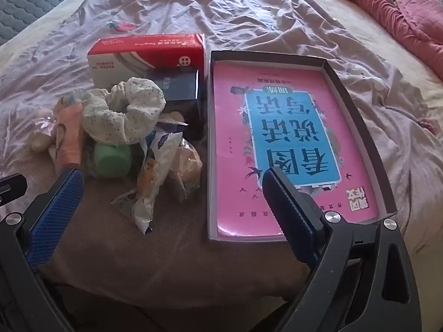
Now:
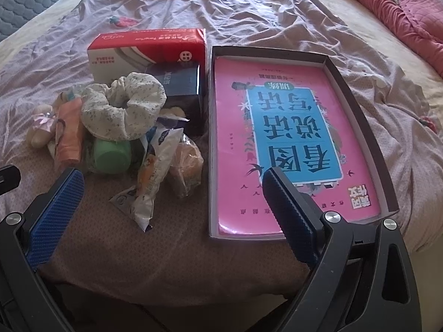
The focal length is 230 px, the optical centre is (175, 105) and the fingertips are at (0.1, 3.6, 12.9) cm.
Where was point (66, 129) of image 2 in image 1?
[66, 133]
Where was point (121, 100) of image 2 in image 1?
[121, 105]
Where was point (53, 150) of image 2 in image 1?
[54, 154]
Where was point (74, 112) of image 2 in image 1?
[75, 117]
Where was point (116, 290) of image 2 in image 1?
[118, 293]
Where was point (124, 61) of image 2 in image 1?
[124, 65]
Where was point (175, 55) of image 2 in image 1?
[174, 60]
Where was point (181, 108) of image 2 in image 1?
[180, 113]
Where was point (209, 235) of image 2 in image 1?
[208, 237]
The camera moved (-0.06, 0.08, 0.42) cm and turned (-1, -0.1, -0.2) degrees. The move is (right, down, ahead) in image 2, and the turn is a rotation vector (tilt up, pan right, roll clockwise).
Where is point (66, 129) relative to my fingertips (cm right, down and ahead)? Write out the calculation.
Match in image 1: (66, 133)
Lens distortion: too large to triangulate
Depth by eye ≈ 24.7 cm
Right of the camera ≈ -12.8 cm
Down from the camera ≈ 2.9 cm
Offset = (right, down, depth) - fingertips = (-12.8, 2.9, 24.7) - (0.1, 3.6, 12.9) = (-12.9, -0.7, 11.8) cm
Would closing now pinch that exact spot? no
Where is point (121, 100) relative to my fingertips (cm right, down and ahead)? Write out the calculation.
Match in image 1: (121, 105)
Lens distortion: small
Without the rotation = (121, 105) rotated by (1, 0.1, 0.2) degrees = (121, 101)
Disparity in y = 101 - 100 = 1 px, too small to triangulate
Depth by eye ≈ 25.8 cm
Right of the camera ≈ -6.2 cm
Down from the camera ≈ -0.5 cm
Offset = (right, down, depth) - fingertips = (-6.2, -0.5, 25.8) - (0.1, 3.6, 12.9) = (-6.3, -4.1, 12.9) cm
Would closing now pinch that exact spot? no
